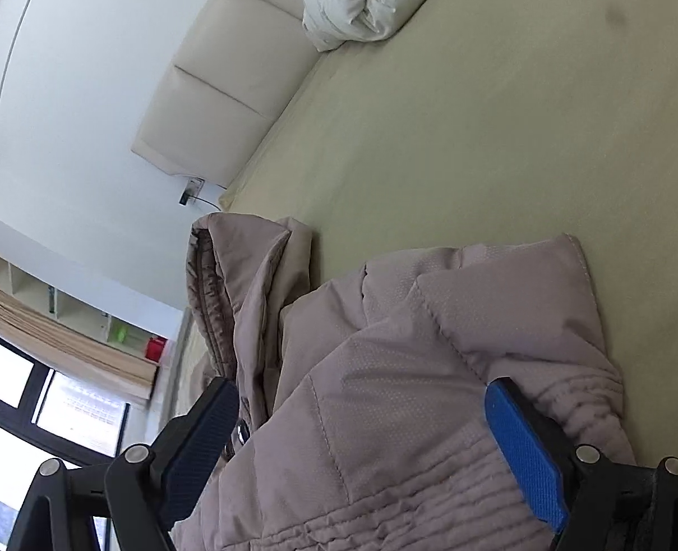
How far does the spot at (536, 150) lie from the point of view of this shot? Answer in centimetres. Answer in JSON. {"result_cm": 19.5}
How far does the spot at (192, 133) lie from the point of view of this shot? Answer in centimetres. Answer in JSON. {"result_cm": 147.5}
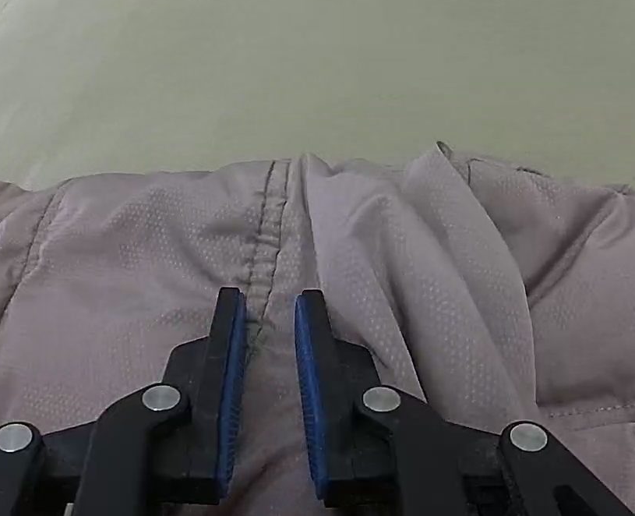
How far does the spot at (340, 428) lie from the point of view of this shot? Answer in centimetres. Answer in JSON. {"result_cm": 8.0}
How far does the spot at (219, 433) lie from the point of view of this shot? Answer in centimetres. Answer in JSON. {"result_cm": 7.7}
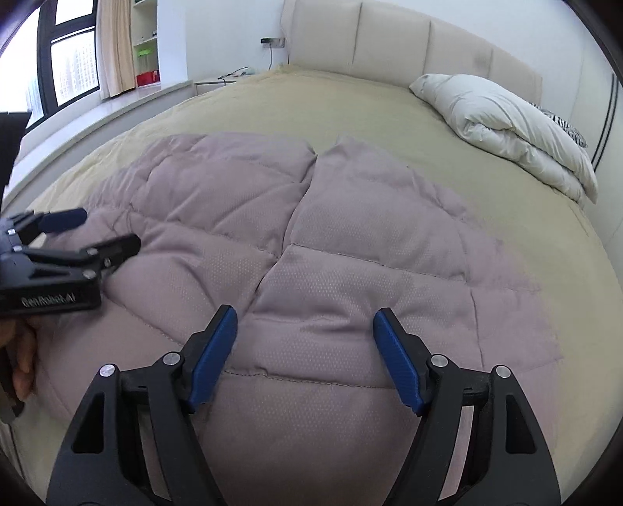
How far does the spot at (238, 364) lie from the point of view of this shot? Answer in centimetres. Answer in JSON. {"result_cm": 10.1}
How far does the spot at (493, 198) lie from the point of view of this shot? Answer in centimetres. Answer in JSON. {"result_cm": 40.8}
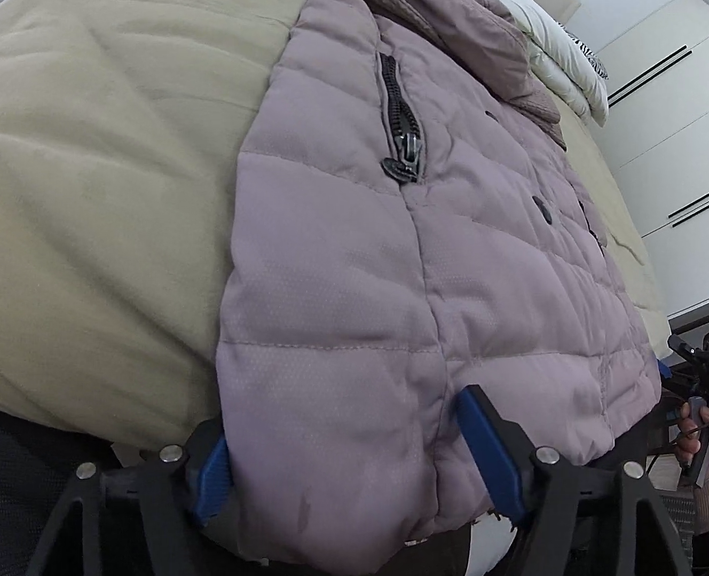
How far does the spot at (519, 91) lie from the point of view of this shot? Answer in centimetres. Answer in JSON. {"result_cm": 32.2}
How far does the spot at (219, 423) lie from the point of view of this shot? Answer in centimetres. Answer in JSON. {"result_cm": 8.8}
